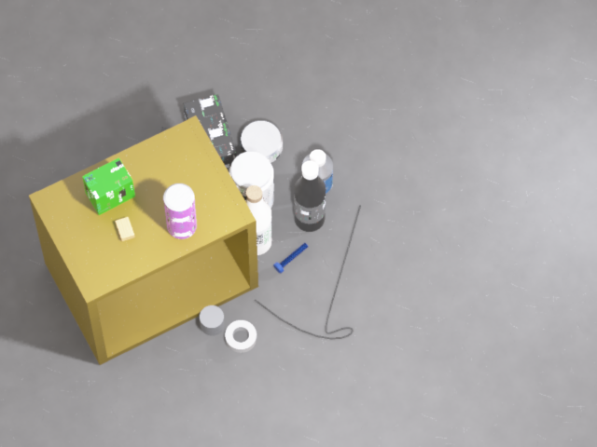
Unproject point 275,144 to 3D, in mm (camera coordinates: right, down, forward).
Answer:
(-44, -153, 4913)

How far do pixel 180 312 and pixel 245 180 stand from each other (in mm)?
281

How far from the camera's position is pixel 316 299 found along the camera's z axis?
4823mm

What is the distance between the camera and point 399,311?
481.4 centimetres

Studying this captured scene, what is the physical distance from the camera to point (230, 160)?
489.9cm

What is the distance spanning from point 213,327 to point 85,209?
37.9 cm

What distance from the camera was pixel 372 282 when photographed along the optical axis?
483.7cm

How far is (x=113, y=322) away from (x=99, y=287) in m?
0.309

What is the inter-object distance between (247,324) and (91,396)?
32.3 centimetres

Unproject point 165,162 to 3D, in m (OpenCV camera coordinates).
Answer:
(-0.241, -0.111, 4.581)

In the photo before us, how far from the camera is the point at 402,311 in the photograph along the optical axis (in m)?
4.814

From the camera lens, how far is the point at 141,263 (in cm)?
450.3

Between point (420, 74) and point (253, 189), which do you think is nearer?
point (253, 189)

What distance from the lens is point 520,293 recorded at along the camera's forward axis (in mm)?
4828

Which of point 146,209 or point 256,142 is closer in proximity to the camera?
point 146,209

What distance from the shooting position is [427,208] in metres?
4.899
